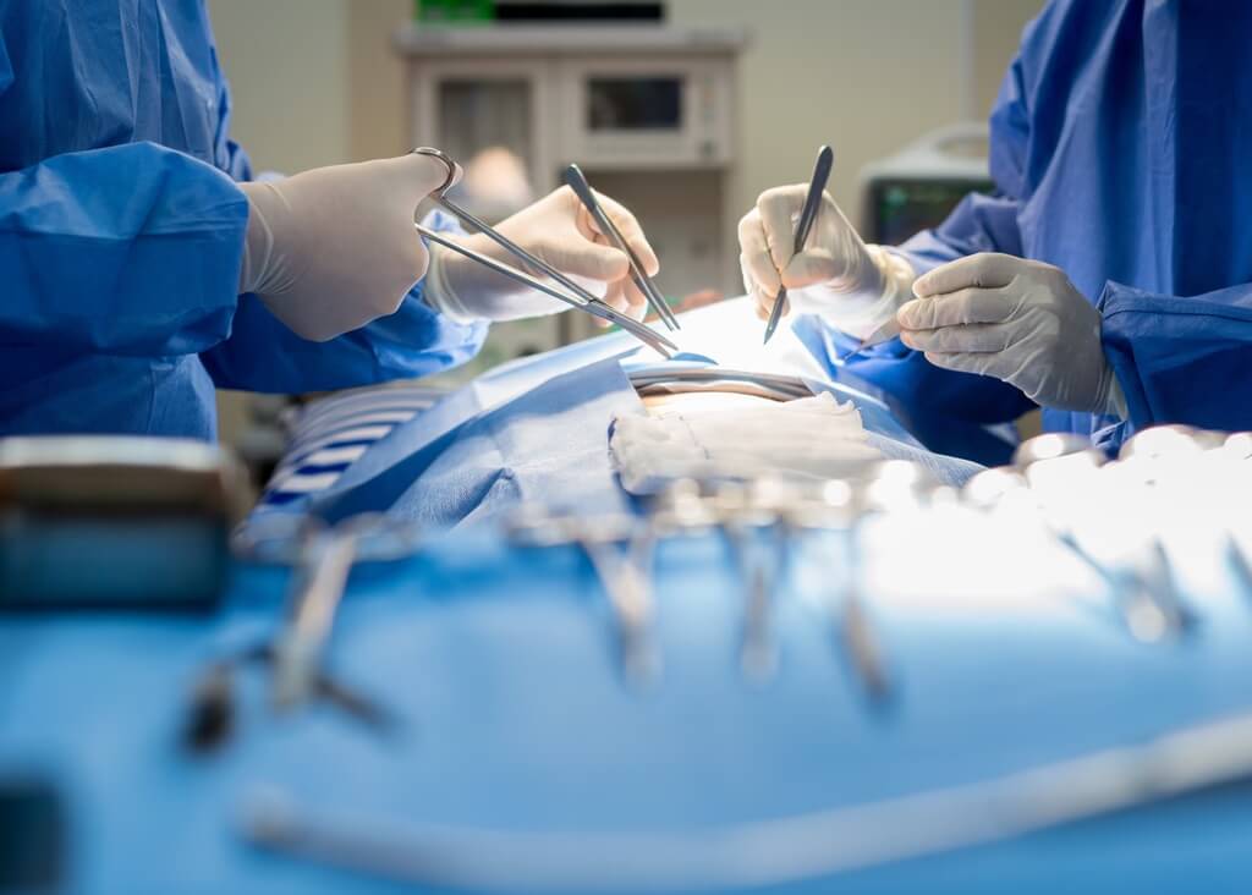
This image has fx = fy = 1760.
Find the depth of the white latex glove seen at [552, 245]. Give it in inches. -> 37.6 inches
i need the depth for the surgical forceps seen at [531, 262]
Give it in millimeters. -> 882 millimeters
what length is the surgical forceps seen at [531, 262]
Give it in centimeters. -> 16.8 centimeters
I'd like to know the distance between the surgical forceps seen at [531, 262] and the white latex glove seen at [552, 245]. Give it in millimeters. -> 76 millimeters
